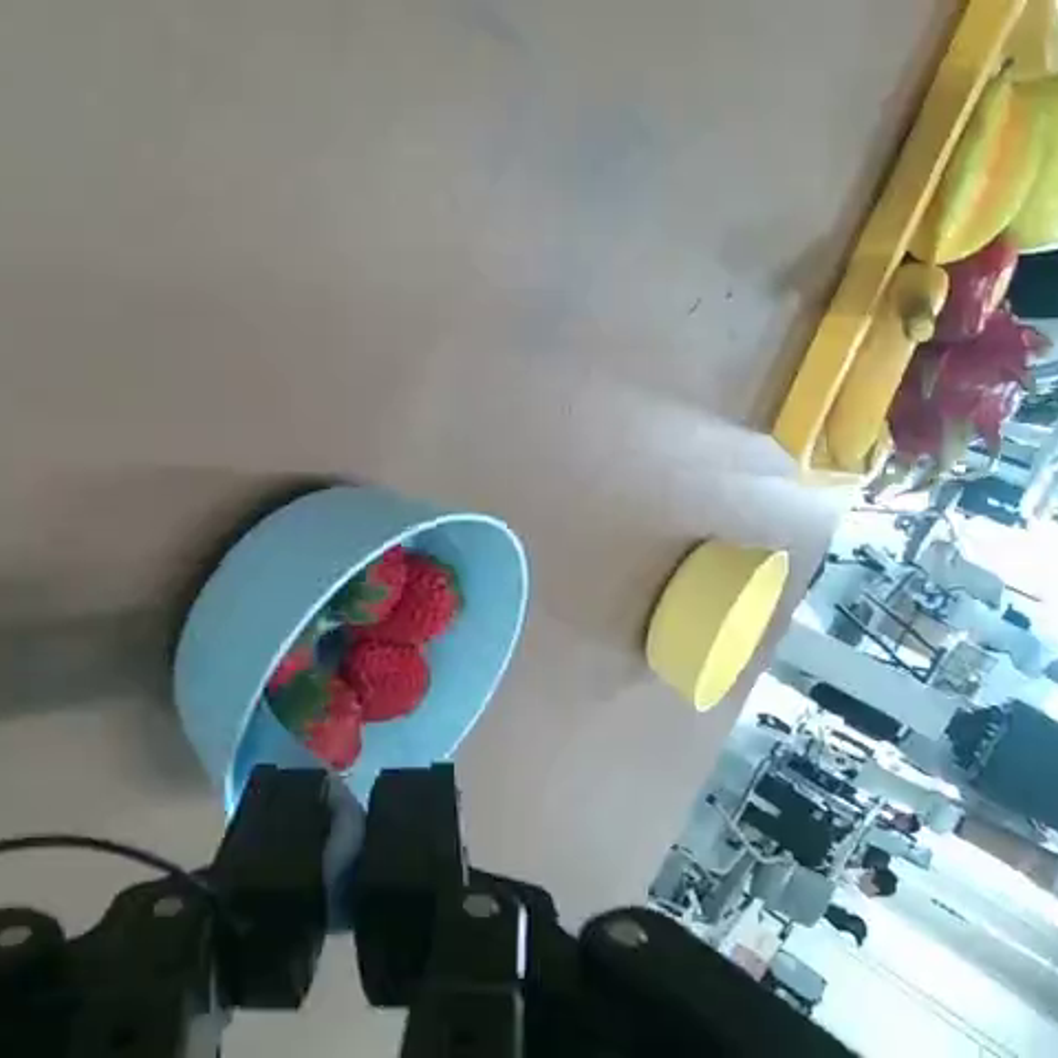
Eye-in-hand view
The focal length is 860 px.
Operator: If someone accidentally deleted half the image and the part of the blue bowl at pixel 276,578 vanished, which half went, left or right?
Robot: left
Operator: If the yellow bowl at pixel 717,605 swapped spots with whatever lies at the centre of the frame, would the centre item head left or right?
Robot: right
